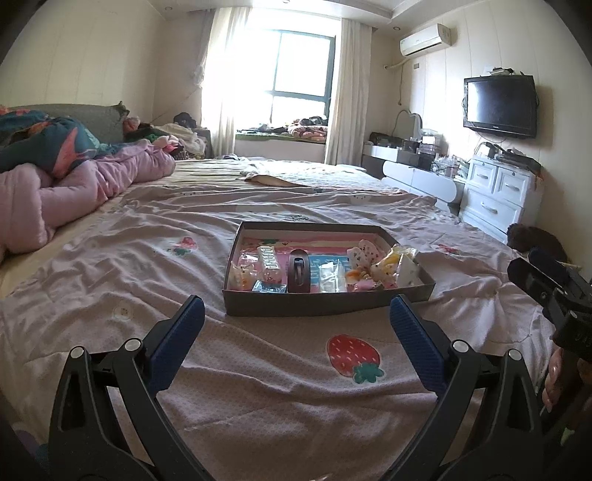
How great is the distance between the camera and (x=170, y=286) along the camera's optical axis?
10.97 inches

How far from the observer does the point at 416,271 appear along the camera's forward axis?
0.329 m

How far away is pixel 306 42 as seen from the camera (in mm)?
2574

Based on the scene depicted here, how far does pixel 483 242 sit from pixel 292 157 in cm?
266.7

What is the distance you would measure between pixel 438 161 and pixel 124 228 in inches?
93.73

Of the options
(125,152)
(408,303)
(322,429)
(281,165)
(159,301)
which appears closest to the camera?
(408,303)

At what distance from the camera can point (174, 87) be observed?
2.214 meters

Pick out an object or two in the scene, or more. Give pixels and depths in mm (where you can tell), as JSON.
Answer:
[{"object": "white clip", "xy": [269, 261], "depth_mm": 315}, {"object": "blue packet", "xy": [269, 287]}, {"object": "shallow cardboard box", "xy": [326, 305], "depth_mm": 268}, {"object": "wall television", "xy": [500, 106]}, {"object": "dark brown hair clip", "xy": [299, 272], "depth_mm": 328}, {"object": "clear packet", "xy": [331, 276]}]

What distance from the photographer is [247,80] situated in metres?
2.681

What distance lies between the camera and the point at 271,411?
147 millimetres

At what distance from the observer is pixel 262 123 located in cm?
297.5

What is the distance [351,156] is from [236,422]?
304.9 centimetres

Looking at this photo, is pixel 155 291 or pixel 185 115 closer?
pixel 155 291

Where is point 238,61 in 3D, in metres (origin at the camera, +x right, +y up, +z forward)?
(-0.718, 2.213, 2.210)

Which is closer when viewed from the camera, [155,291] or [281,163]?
[155,291]

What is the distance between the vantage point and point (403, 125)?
2.512 metres

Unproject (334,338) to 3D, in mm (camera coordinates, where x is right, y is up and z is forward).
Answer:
(44, -117, 239)

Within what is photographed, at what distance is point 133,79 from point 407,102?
3.393 metres
